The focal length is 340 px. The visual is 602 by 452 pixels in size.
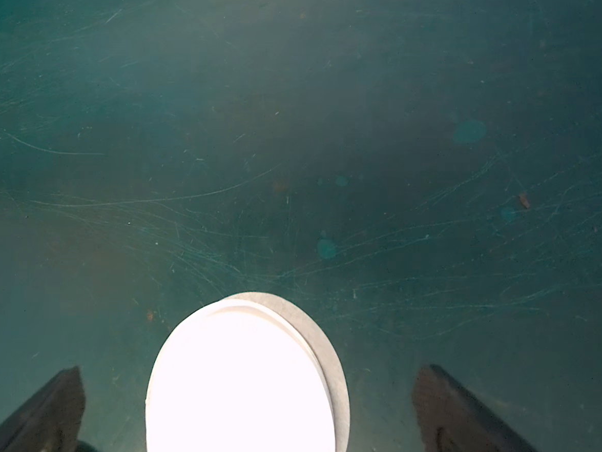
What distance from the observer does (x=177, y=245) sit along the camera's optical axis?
265 millimetres

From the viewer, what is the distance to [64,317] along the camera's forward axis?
0.266m

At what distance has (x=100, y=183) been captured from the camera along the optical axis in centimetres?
29.3

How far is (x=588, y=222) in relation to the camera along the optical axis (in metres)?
0.226

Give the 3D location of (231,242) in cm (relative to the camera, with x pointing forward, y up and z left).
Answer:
(25.8, -1.1, 5.4)

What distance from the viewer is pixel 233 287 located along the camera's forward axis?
0.249 metres

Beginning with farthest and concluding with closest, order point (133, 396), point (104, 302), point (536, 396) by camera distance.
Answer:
1. point (104, 302)
2. point (133, 396)
3. point (536, 396)

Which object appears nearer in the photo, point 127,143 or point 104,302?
point 104,302

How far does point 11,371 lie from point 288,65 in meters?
0.338

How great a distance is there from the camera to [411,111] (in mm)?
260

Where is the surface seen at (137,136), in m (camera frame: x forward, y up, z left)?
(0.299, 0.079, 0.154)

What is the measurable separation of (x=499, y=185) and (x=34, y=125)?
431 millimetres

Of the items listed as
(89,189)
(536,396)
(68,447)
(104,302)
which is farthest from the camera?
(89,189)

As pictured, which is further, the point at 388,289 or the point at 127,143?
the point at 127,143

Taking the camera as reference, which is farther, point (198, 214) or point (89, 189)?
point (89, 189)

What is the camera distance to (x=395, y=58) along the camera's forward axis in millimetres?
273

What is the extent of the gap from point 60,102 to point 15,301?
19.8 centimetres

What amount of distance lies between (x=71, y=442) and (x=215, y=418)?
5.81 inches

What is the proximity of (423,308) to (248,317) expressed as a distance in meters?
0.109

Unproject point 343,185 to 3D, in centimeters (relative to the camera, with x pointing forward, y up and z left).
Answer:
(25.5, 2.8, -2.8)

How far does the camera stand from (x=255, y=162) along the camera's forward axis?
271mm

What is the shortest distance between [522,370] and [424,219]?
3.50 inches

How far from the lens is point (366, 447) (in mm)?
215
